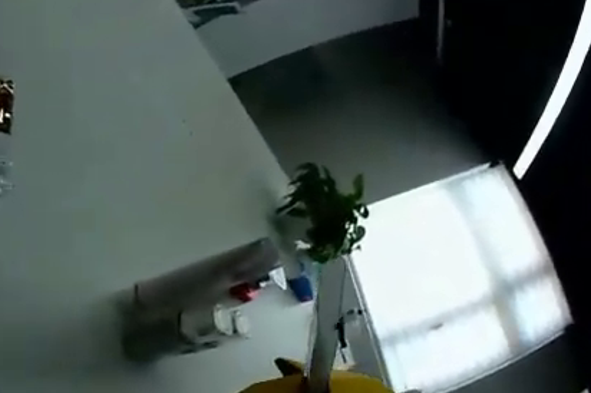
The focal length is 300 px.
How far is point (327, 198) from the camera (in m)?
1.11
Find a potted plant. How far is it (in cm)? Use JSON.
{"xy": [332, 214], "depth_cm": 110.1}
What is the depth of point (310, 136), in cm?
308.5
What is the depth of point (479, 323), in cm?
216.8
